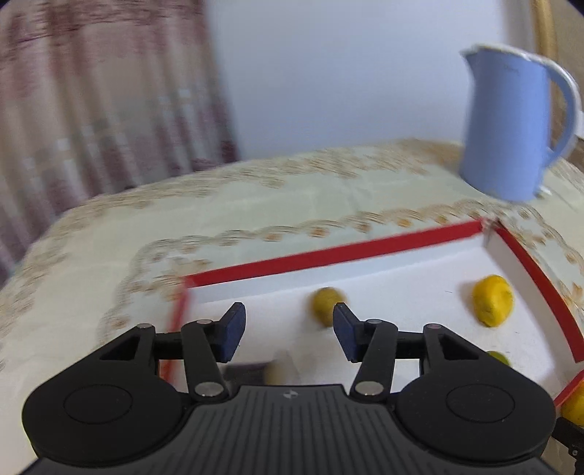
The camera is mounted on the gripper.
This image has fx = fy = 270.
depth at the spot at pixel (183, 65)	87.4 centimetres
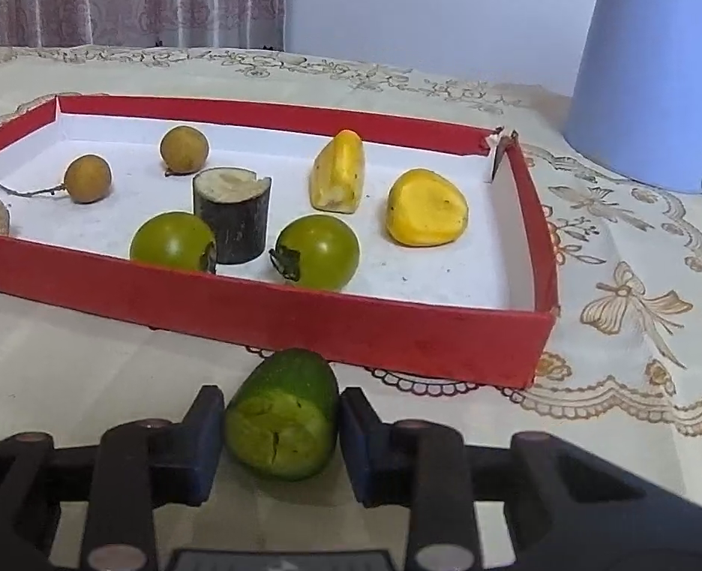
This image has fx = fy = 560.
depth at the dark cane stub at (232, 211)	23.1 centimetres
